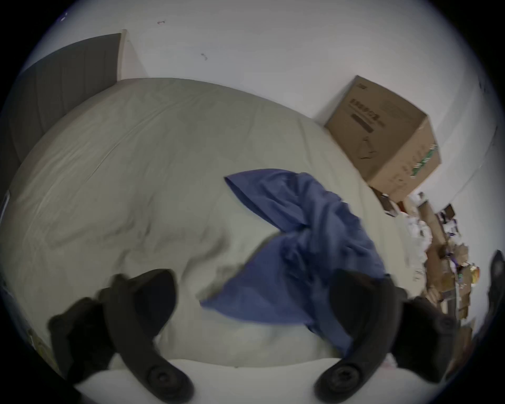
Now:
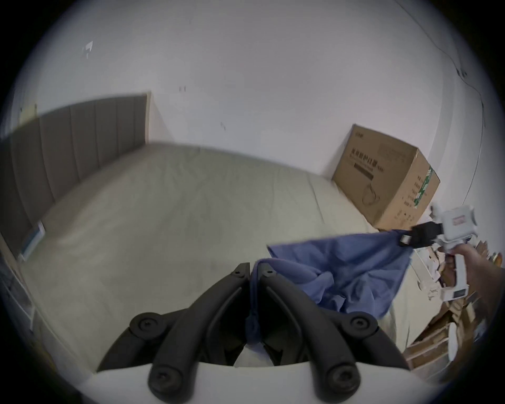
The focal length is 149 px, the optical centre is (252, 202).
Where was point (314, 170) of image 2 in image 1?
[306, 112]
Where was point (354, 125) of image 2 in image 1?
[357, 77]
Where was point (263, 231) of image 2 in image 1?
[231, 159]
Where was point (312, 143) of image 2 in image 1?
[307, 83]
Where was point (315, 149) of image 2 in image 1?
[309, 91]
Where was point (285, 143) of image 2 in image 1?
[275, 79]
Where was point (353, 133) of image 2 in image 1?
[355, 84]
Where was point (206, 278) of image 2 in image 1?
[140, 217]
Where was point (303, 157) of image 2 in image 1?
[295, 97]
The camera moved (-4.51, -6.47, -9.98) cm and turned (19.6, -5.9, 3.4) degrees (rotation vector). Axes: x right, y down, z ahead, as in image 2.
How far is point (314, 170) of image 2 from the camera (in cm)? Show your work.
Same point in image 1: (306, 112)
Lens distortion: too large to triangulate
Estimated depth: about 110.1 cm
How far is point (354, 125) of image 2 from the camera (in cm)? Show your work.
Same point in image 1: (357, 77)
Lens distortion: too large to triangulate
Estimated depth: about 88.1 cm
